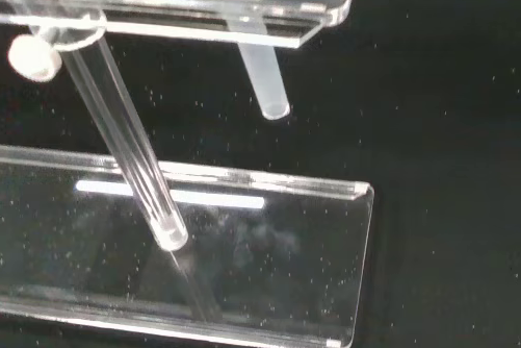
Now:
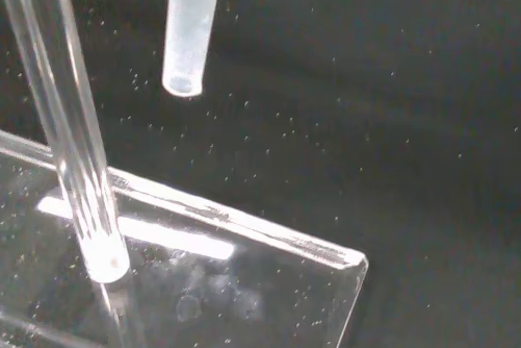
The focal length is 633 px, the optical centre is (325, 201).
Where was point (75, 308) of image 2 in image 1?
[157, 274]
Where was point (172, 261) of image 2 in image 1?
[219, 222]
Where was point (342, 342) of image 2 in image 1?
[366, 256]
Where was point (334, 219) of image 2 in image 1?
[339, 160]
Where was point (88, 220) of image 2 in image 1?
[152, 206]
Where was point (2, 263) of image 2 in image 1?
[90, 252]
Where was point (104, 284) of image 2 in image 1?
[172, 251]
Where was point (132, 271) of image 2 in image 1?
[192, 237]
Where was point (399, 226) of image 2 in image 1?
[393, 154]
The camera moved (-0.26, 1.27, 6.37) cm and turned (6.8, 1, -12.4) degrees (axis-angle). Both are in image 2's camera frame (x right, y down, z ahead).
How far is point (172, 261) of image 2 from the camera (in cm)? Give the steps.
Match in image 1: (219, 222)
Lens distortion: small
With the camera's turn undone = (219, 222) rotated by (-6.8, -1, 12.4) degrees = (196, 273)
Shift in x = 196 - 172 = 24 px
Pixels from centre = 196 - 325 = -129 px
Depth = (focal length * move right - pixels from centre * move ahead) / shift = (633 * (-0.26) - (-129) * 6.37) / 24 = (-164.58 - (-821.73)) / 24 = 657.15 / 24 = 27.4 cm
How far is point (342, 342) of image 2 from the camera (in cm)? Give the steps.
Match in image 1: (366, 256)
Lens distortion: small
With the camera's turn undone = (366, 256) rotated by (-6.8, -1, 12.4) degrees = (334, 339)
Shift in x = 334 - 342 = -8 px, too small to triangulate
Estimated depth: about 25.9 cm
